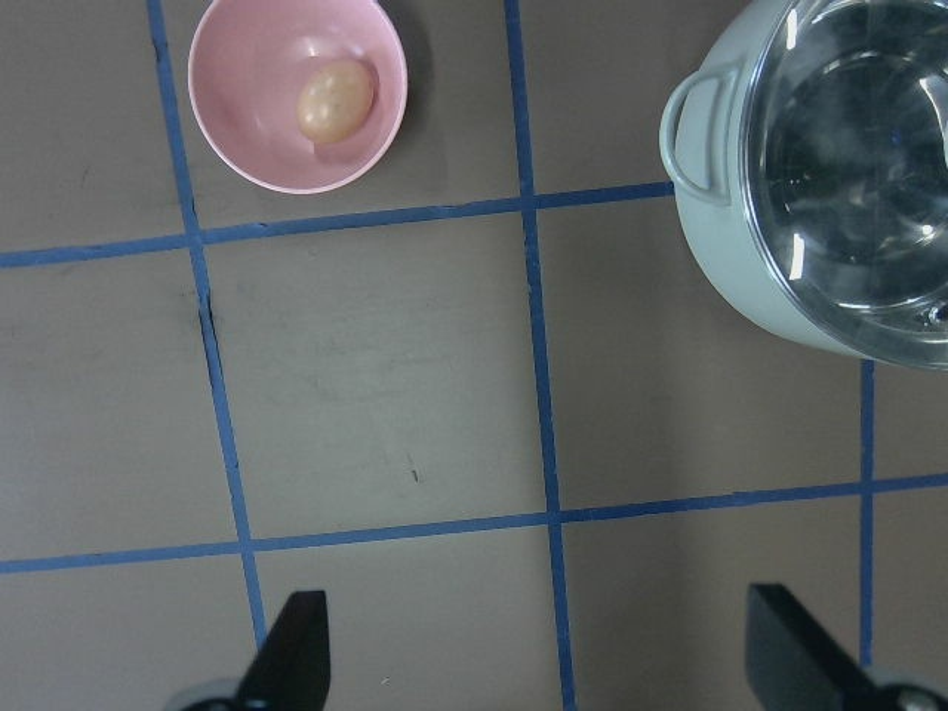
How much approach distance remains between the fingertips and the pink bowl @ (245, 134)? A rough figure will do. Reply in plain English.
The pink bowl: 31cm.

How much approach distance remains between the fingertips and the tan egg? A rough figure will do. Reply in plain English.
The tan egg: 29cm.

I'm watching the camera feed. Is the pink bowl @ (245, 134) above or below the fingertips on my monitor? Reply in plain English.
The pink bowl @ (245, 134) appears above the fingertips in the camera image.

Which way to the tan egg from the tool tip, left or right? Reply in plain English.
I'm going with left.

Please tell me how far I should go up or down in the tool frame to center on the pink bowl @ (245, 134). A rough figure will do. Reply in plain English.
The gripper should go 17cm up.

